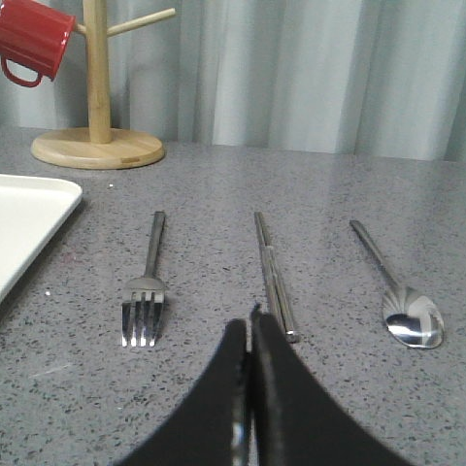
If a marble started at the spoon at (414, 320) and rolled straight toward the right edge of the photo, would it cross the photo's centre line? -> no
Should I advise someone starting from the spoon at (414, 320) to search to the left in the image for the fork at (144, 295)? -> yes
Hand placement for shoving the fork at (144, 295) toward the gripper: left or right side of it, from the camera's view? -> left
